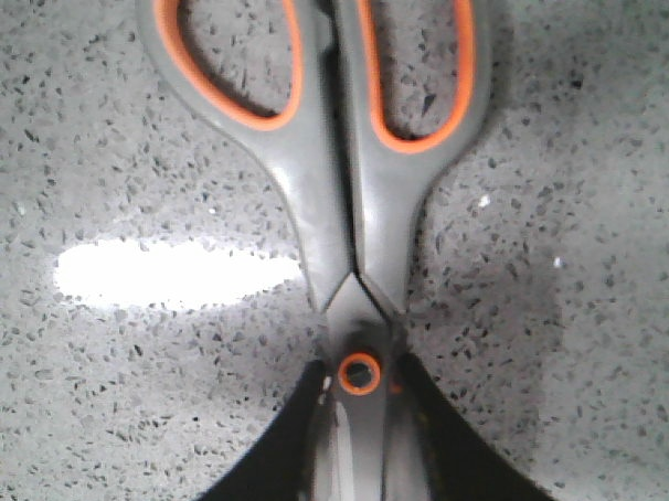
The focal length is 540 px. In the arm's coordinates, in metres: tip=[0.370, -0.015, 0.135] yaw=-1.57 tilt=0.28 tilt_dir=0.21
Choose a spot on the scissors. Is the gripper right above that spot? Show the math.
Scissors: pixel (367, 449)
Where the gripper would land: (363, 376)
Error right in the picture ≈ 0.000 m
Error up in the picture ≈ -0.021 m
Picture right, in the arm's axes = (cos(yaw), sin(yaw)) = (cos(-1.57), sin(-1.57)) = (0.001, -1.000)
Picture up, in the arm's axes = (-sin(yaw), cos(yaw)) = (1.000, 0.001)
Move = error right · picture right + error up · picture up = 0.000 · (0.001, -1.000) + (-0.021) · (1.000, 0.001) = (-0.021, 0.000) m
New position = tip + move = (0.370, -0.015) + (-0.021, 0.000) = (0.349, -0.015) m
Distance to move = √((-0.021)² + 0.000²) = 0.021 m
Lined up (within 0.02 m)? 0.021 ≥ 0.02, so no
